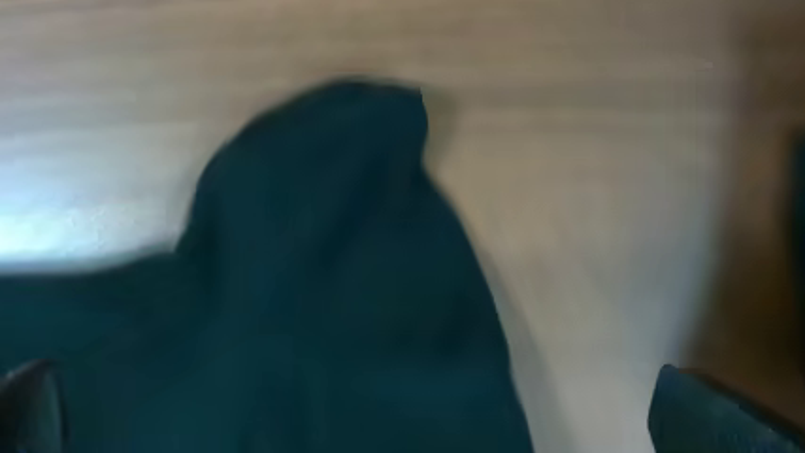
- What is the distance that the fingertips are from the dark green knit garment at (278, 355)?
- 20.4 centimetres
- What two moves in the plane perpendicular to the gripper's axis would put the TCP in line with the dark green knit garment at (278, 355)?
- left by 4.4 centimetres and down by 12.8 centimetres
